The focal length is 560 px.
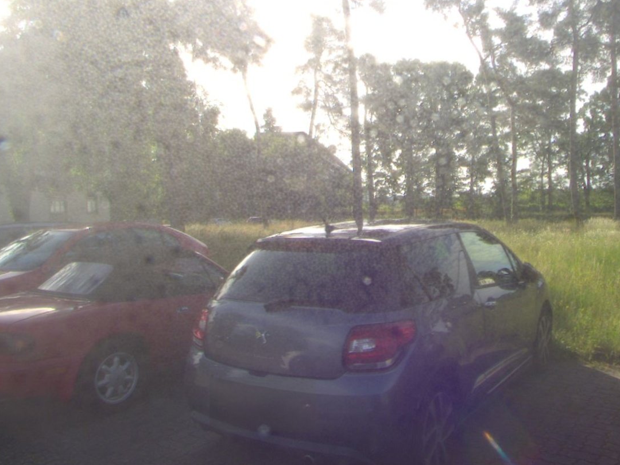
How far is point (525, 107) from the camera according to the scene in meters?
53.2

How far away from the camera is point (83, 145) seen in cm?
1447

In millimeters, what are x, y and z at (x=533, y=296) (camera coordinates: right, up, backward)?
(1917, -526, -4710)

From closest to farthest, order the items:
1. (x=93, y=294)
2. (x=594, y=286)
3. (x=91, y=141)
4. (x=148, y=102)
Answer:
(x=93, y=294) → (x=594, y=286) → (x=91, y=141) → (x=148, y=102)

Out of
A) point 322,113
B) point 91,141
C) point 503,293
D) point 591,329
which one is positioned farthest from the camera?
point 322,113

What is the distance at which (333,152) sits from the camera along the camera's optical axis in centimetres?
6165

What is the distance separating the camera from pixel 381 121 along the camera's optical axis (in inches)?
2038

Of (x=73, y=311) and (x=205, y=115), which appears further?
(x=205, y=115)

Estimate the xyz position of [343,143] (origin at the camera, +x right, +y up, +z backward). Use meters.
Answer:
(3.56, 8.87, -58.31)

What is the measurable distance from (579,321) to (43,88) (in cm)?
1255

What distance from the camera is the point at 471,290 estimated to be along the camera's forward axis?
3673 millimetres

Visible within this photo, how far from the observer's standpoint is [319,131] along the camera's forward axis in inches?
2355

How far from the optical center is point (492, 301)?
3.79 meters

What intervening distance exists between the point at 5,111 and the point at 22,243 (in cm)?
1136

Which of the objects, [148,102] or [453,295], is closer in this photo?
[453,295]

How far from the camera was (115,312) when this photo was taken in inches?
181

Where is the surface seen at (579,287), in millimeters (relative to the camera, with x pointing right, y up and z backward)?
(3561, -702, -7223)

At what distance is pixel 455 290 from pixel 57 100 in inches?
508

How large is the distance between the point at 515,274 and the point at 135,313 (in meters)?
3.12

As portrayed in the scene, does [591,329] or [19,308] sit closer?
[19,308]

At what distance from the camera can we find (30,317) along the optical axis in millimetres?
4312

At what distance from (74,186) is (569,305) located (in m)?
12.6

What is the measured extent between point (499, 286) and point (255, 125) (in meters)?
42.0
